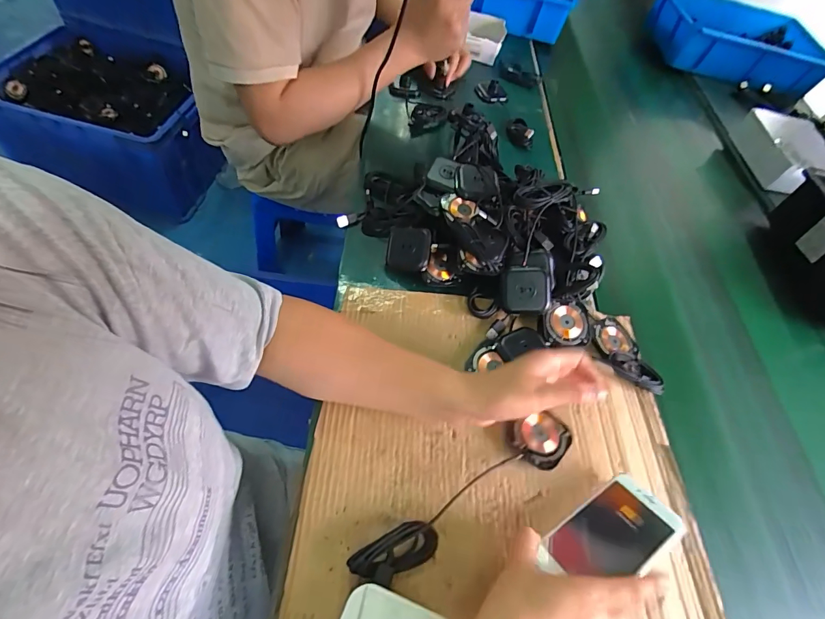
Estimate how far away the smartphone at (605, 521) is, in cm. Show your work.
Edges: (552, 572), (649, 492)
Physical size across the line of sight ~ 11.1 cm
Apparent size = sqrt((649 - 552)**2 + (572 - 492)**2) = 126 px
Focal length ~ 410 px
Depth = focal length * physical size / apparent size = 410 * 11.1 / 126 = 36.1 cm
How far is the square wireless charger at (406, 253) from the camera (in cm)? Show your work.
Edges: (408, 226), (408, 274)
Physical size across the line of sight ~ 6.0 cm
Apparent size = 274 - 226 = 48 px
Depth = focal length * physical size / apparent size = 410 * 6.0 / 48 = 51.2 cm
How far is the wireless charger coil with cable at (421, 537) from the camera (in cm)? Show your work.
Edges: (356, 574), (563, 421)
Physical size across the line of sight ~ 23.8 cm
Apparent size = sqrt((563 - 356)**2 + (574 - 421)**2) = 257 px
Depth = focal length * physical size / apparent size = 410 * 23.8 / 257 = 38.0 cm
